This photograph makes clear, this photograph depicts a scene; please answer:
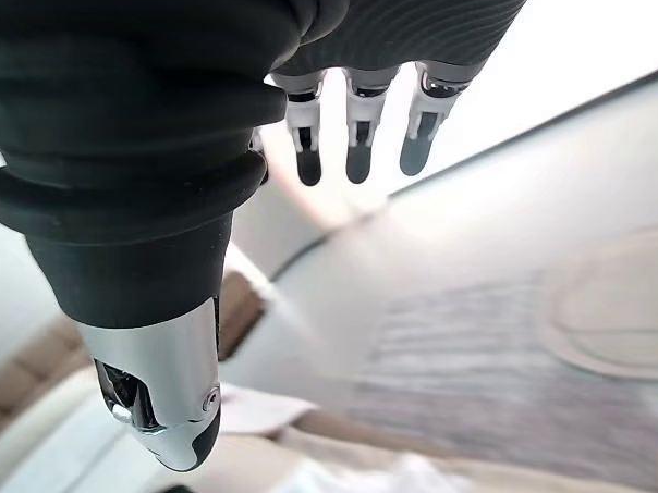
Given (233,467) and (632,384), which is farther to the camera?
(632,384)

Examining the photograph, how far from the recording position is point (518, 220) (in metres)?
1.26

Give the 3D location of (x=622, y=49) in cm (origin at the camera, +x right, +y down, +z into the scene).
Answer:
(110.9, -74.4, 138.8)

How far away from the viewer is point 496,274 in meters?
1.11

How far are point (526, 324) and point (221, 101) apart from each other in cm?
101.5

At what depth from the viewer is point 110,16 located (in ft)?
0.13

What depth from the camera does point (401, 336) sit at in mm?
1159

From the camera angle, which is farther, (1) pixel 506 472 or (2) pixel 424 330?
(2) pixel 424 330

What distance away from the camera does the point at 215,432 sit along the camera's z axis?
0.09 meters

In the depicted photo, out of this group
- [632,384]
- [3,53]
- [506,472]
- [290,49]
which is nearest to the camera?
[3,53]

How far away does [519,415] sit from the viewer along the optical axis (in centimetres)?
73.1

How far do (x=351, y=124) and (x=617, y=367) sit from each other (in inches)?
32.08

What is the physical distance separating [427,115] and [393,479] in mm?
330

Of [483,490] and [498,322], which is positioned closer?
[483,490]

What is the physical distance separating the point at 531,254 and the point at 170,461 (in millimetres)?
1199

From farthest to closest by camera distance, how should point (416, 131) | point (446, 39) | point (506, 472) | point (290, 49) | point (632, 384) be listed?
point (632, 384), point (506, 472), point (416, 131), point (446, 39), point (290, 49)

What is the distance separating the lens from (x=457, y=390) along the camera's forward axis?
86.9 centimetres

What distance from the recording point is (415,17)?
86 millimetres

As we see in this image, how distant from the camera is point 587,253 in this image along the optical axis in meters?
0.96

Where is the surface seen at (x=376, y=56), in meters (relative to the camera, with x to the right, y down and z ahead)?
(0.013, -0.053, 0.100)

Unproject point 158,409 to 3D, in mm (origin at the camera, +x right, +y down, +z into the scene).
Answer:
(-36, 35, 70)

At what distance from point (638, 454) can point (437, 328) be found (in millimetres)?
560
